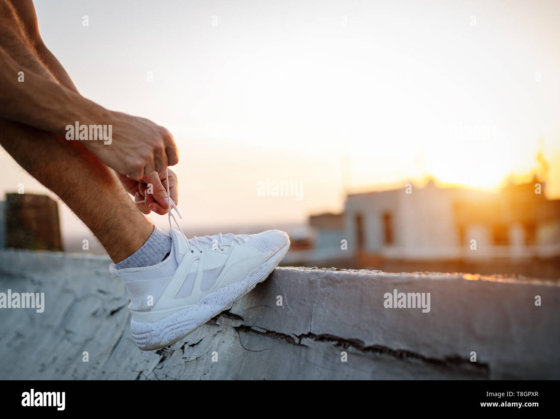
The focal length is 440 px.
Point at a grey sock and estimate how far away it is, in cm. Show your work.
Position in the image: (149, 251)
Edges: (117, 268), (170, 237)
Size in pixels = √((170 − 117)² + (268 − 237)²) = 61 px
Physical size ≈ 9.4 cm
Depth = focal length × physical size / size in pixels = 440 × 9.4 / 61 = 67.8 cm
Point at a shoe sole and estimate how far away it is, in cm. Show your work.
Position in the image: (200, 309)
Edges: (136, 345), (288, 247)
Size in pixels = √((288 − 136)² + (345 − 247)²) = 181 px
Physical size ≈ 28.2 cm
Depth = focal length × physical size / size in pixels = 440 × 28.2 / 181 = 68.6 cm
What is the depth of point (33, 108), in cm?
56.6
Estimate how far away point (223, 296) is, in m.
0.716
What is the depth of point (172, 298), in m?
0.678
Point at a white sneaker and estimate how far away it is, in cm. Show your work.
Position in the image: (196, 283)
Edges: (130, 321), (287, 234)
Size in pixels = √((287 − 130)² + (321 − 234)²) = 179 px
Physical size ≈ 28.5 cm
Depth = focal length × physical size / size in pixels = 440 × 28.5 / 179 = 70.1 cm
